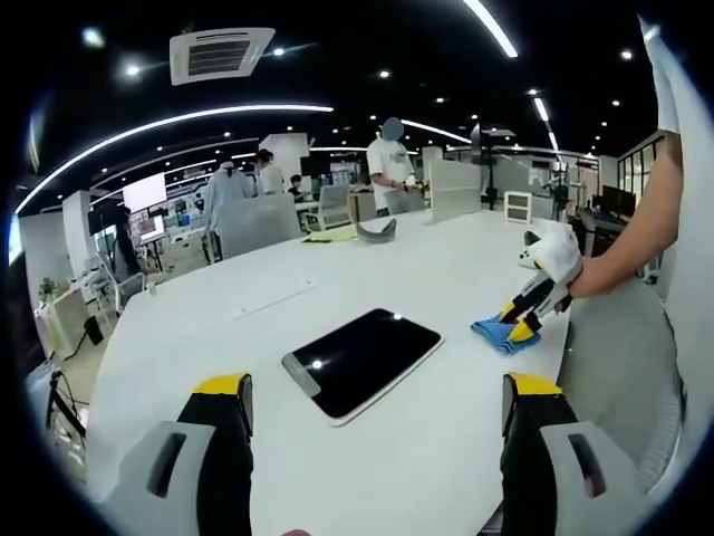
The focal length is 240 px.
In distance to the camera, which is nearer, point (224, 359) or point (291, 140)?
point (224, 359)

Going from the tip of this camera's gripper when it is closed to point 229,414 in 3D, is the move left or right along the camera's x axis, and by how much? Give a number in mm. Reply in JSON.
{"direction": "left", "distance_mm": 52}

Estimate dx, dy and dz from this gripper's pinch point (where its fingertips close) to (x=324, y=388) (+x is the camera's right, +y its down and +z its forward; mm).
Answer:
(-64, 109, 172)

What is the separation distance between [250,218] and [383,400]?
114.9 centimetres

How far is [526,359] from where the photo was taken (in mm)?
302

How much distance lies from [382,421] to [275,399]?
153mm

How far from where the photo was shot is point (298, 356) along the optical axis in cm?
35.8

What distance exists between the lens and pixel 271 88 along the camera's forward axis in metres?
2.88

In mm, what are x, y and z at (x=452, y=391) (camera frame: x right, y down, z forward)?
(108, 159, 276)

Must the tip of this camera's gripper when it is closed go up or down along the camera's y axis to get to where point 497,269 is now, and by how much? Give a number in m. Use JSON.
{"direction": "up", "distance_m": 0.060}

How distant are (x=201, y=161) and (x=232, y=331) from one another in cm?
671.9

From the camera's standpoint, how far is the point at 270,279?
2.259ft

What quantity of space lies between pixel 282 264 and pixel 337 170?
531.7 cm

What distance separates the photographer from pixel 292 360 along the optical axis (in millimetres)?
351

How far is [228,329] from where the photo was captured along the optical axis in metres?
0.44

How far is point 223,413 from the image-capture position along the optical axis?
66 millimetres

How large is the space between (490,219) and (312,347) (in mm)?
1393

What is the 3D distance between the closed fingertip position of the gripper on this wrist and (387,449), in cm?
16.8

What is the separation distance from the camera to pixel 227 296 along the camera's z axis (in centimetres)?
59.5

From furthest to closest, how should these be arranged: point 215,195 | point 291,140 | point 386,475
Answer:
point 291,140 → point 215,195 → point 386,475

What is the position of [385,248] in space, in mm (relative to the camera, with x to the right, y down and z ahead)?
(51, -93, 896)

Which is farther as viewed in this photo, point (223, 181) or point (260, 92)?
point (260, 92)

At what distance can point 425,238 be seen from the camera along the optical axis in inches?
39.36

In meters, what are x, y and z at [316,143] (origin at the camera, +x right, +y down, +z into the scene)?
(-1.476, -3.414, 5.461)

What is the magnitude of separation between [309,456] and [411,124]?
6130 mm

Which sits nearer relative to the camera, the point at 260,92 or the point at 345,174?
the point at 260,92

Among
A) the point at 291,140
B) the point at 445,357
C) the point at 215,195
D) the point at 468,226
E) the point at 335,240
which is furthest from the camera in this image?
the point at 291,140
